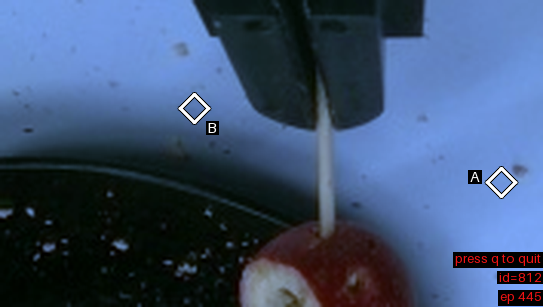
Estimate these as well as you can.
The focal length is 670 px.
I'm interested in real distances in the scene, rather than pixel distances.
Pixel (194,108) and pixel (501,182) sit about 8.8 cm from each other.
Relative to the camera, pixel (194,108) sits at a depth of 18.9 cm.
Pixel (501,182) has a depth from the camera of 18.3 cm.
